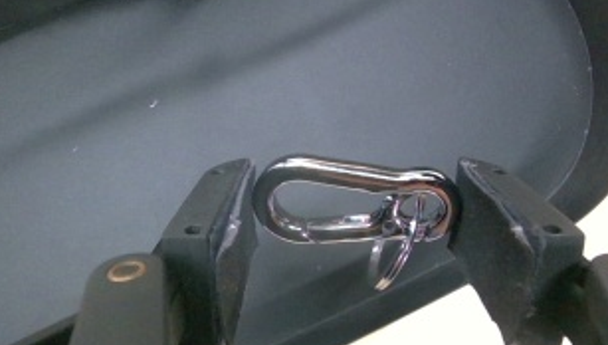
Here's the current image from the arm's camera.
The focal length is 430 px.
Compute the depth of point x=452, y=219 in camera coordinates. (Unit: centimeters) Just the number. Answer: 9.6
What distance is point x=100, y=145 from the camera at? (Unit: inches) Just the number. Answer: 6.4
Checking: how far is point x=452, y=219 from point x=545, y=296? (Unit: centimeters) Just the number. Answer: 2.7
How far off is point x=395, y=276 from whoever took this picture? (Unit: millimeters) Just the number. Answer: 160
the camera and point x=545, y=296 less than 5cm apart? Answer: Nope
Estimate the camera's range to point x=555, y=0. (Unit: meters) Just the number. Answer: 0.185
